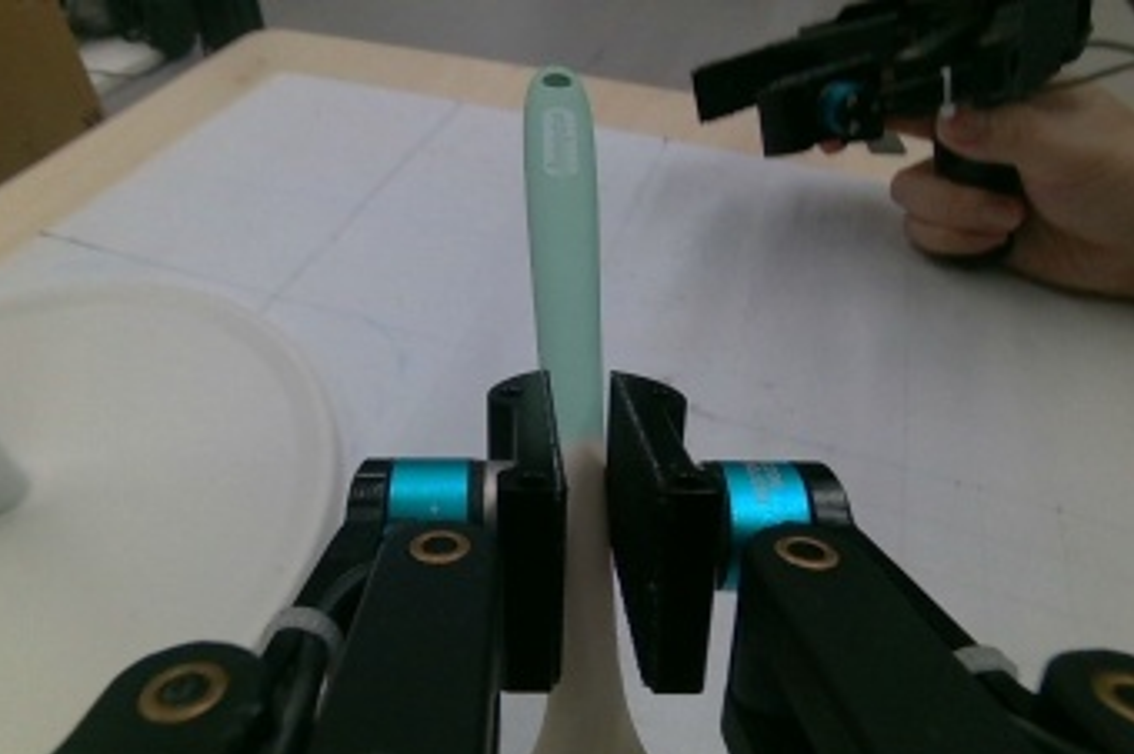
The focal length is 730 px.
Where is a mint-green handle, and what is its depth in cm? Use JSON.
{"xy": [561, 175], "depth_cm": 12.6}
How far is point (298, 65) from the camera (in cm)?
50.5
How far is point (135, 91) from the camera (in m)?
1.93
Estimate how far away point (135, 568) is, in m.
0.21
